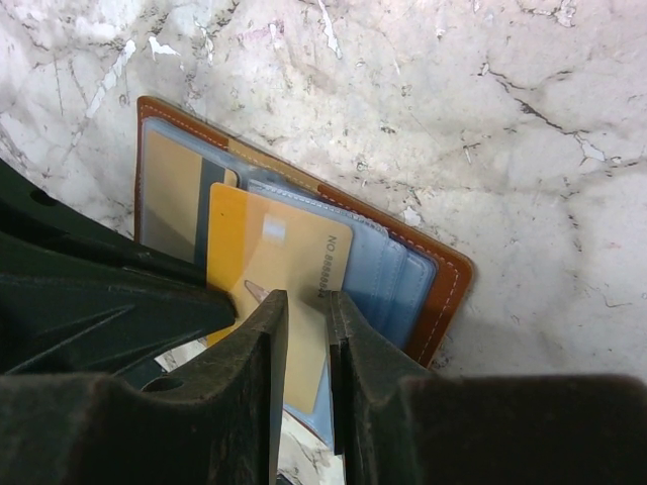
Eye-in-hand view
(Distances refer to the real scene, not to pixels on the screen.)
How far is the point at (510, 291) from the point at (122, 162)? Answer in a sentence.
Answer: I get 194 mm.
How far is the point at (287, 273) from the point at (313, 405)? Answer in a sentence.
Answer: I get 56 mm.
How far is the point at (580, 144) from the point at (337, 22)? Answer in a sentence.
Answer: I get 77 mm.
